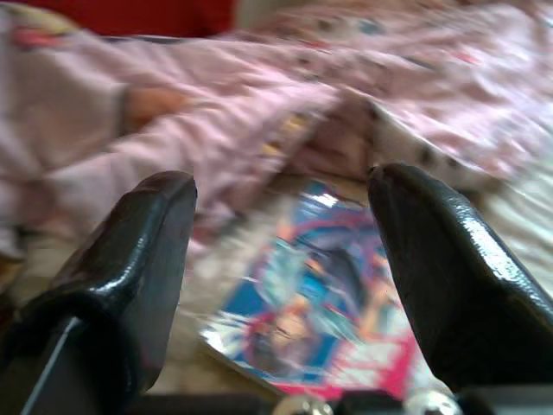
[request] What's the z-distance of the glossy comic book at 316,325 from the camera (cm)? Tell me briefly.
[reply] The depth is 27.6 centimetres.
[request] Estimate the distance from the camera to point 242,226. In cm, please. Tell me briefly.
[reply] The depth is 36.0 centimetres.
[request] Camera-to-point 491,160 range (cm)? Tell me briefly.
[reply] Estimated at 40.7 centimetres.
[request] What's the depth of point 196,97 in this frame (cm)? Tell me briefly.
[reply] Estimated at 40.4 centimetres.
[request] Tell me the distance from the camera to point 458,232. In cm, please. Tell me briefly.
[reply] Estimated at 6.3 centimetres.
